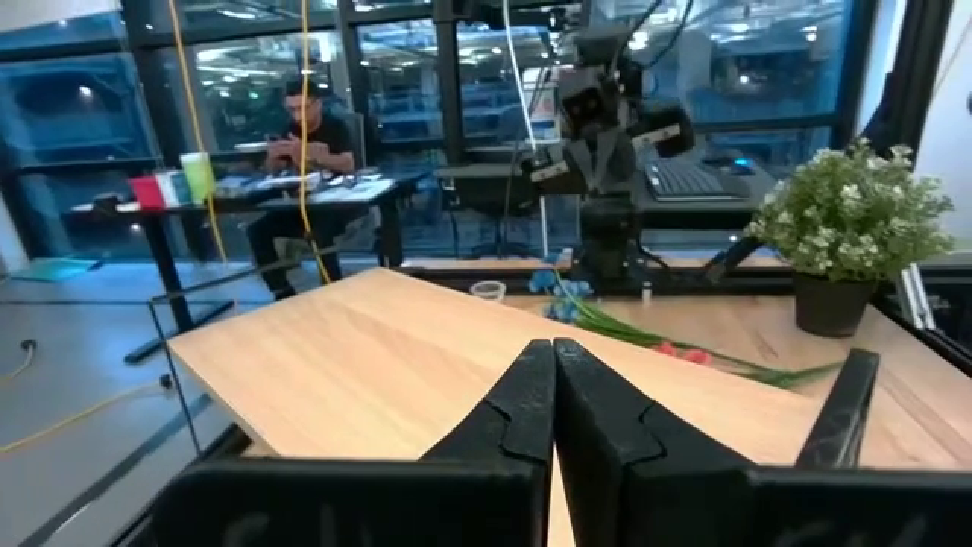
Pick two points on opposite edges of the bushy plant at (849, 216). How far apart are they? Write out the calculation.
Real span ≈ 15.5 cm
Edges: (820, 153), (877, 278)
Span in the image = √((877 − 820)² + (278 − 153)²) = 137 px
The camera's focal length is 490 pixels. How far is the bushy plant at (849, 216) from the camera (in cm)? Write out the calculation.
Distance from the camera = focal length × real span ÷ span in the image = 490 × 15.5 ÷ 137 = 55.4 cm
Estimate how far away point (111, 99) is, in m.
3.372
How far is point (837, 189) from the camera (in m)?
0.530
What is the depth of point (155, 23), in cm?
322.4
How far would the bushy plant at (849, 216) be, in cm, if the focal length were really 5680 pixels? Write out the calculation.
Distance from the camera = focal length × real span ÷ span in the image = 5680 × 15.5 ÷ 137 = 642.6 cm
